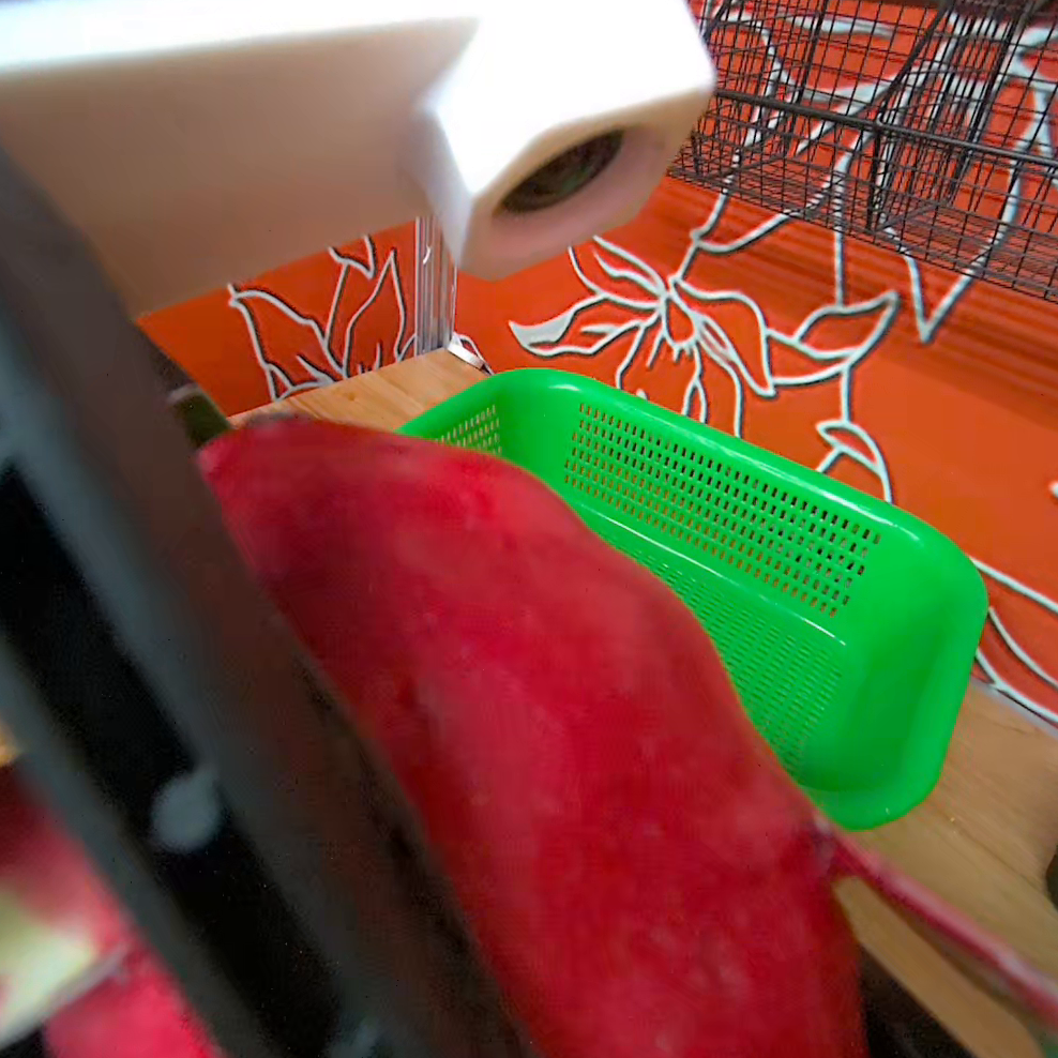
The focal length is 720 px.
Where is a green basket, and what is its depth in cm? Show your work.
Position in the image: (834, 595)
Edges: (549, 370), (950, 733)
Apparent size = √((950 - 549)² + (733 - 370)²) = 541 px
Real size ≈ 37.8 cm
Depth = focal length × real size / apparent size = 720 × 37.8 / 541 = 50.3 cm
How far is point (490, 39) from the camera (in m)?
0.074
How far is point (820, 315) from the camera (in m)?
0.545
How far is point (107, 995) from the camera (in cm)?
6.0
